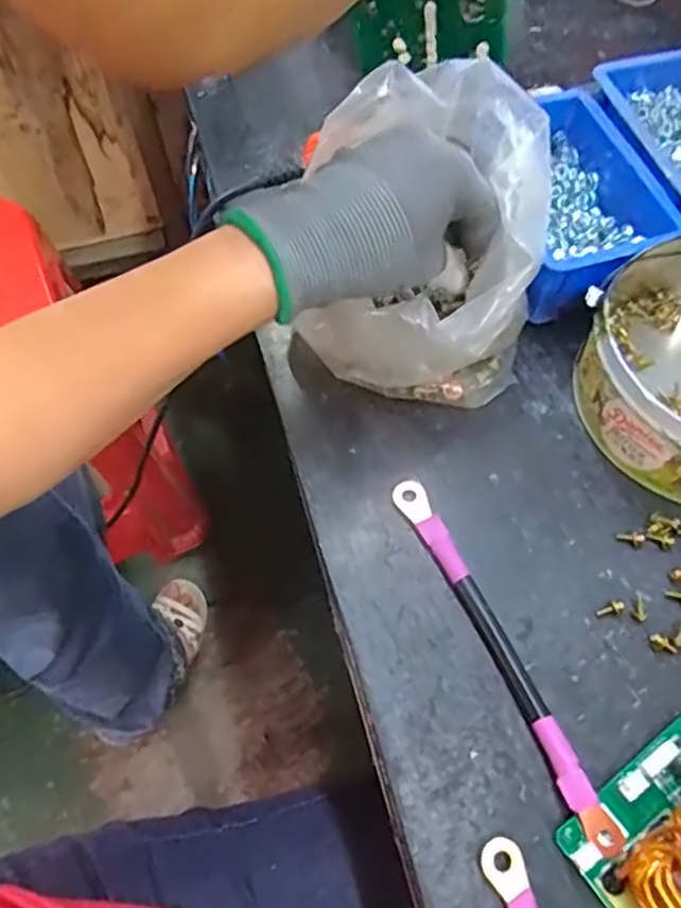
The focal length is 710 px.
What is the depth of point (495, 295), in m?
0.340
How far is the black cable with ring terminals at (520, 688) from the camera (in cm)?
34.9
